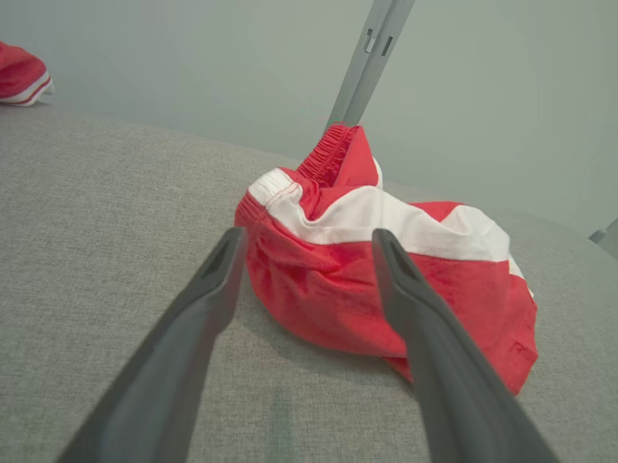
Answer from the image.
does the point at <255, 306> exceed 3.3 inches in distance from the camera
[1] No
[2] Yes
2

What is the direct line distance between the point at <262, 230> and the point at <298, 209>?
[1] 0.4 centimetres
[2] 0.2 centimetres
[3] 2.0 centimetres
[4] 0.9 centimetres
3

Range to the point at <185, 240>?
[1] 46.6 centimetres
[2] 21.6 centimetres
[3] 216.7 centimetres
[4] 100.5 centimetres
2

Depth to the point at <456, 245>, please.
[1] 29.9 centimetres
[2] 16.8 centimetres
2

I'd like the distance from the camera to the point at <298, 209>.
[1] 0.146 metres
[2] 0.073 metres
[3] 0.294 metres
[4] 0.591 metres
1

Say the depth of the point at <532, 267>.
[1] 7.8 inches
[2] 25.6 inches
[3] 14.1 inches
3

